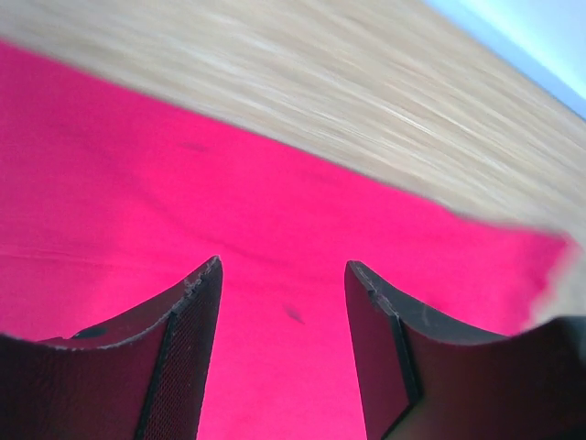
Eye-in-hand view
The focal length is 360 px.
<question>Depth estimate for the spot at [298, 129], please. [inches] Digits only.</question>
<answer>12.4</answer>
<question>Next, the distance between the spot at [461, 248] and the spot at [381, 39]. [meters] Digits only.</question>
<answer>0.246</answer>
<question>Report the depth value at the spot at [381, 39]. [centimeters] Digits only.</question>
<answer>33.8</answer>
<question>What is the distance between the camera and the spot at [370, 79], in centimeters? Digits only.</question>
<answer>33.9</answer>
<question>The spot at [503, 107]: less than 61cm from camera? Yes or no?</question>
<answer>Yes.</answer>
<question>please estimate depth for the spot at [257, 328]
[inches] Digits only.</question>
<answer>12.9</answer>
